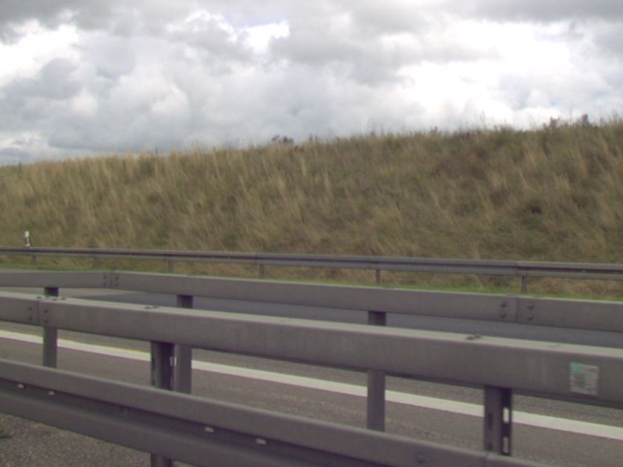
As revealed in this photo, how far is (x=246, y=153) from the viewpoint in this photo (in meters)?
45.6

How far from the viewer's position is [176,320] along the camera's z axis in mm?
13809

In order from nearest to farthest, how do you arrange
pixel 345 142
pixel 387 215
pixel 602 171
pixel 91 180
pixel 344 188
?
pixel 602 171 → pixel 387 215 → pixel 344 188 → pixel 345 142 → pixel 91 180

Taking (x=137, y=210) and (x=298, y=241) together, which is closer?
(x=298, y=241)

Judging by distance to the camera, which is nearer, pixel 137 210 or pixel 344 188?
pixel 344 188

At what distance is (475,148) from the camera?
34.7 meters

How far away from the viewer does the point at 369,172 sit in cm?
3635

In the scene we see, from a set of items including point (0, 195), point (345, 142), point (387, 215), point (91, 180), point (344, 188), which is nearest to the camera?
point (387, 215)

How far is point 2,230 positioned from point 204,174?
1345 cm

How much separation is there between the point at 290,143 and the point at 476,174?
544 inches

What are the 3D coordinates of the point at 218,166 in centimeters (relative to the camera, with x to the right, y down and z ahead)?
(-471, -333, 4375)

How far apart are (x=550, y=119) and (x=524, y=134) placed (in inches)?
48.7

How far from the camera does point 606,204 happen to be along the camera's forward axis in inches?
1069

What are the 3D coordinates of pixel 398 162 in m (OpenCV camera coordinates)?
(3.66, -2.88, 35.49)

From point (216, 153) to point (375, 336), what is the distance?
35.8 meters

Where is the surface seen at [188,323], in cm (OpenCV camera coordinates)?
(-190, 134, 1325)

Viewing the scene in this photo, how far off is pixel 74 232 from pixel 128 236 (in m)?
5.23

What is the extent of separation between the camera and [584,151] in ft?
102

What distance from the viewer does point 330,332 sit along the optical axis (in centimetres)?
1183

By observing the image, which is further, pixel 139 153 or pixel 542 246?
pixel 139 153

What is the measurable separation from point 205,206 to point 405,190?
1083cm

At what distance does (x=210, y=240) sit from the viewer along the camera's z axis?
36.8 m

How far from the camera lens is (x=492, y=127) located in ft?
114
